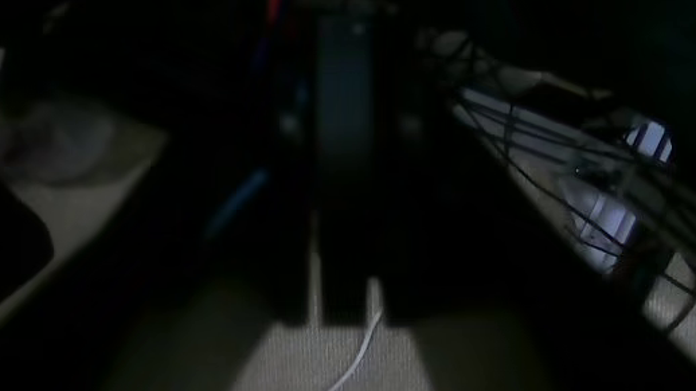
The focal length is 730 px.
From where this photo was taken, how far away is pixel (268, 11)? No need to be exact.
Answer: 17cm
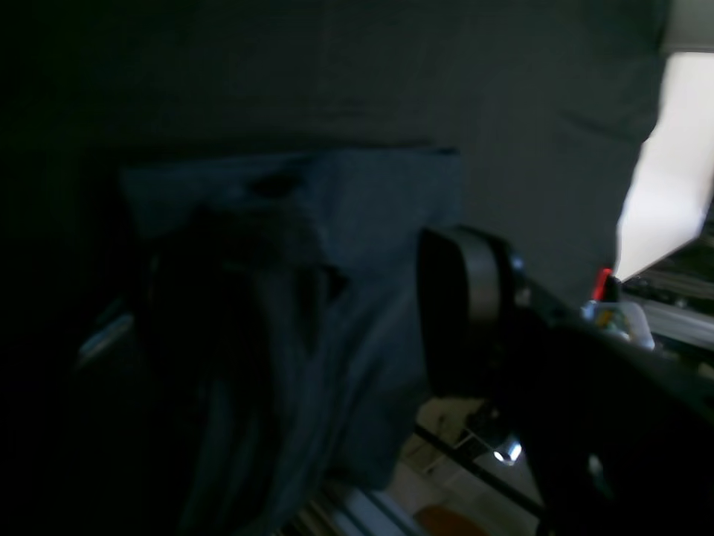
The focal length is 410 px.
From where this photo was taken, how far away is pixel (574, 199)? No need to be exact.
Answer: 49cm
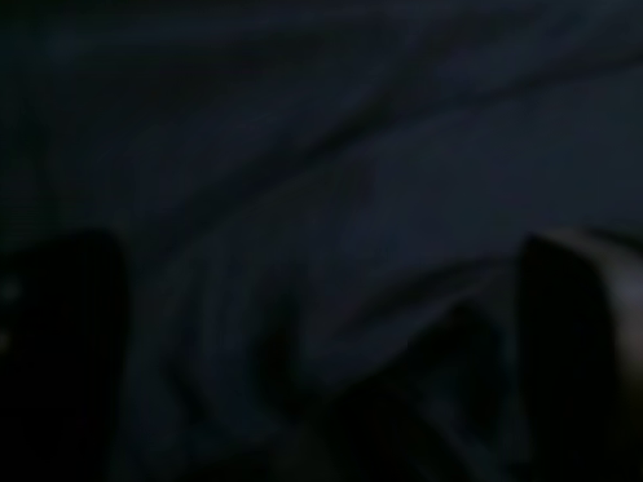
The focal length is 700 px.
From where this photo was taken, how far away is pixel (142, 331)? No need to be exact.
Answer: 18cm
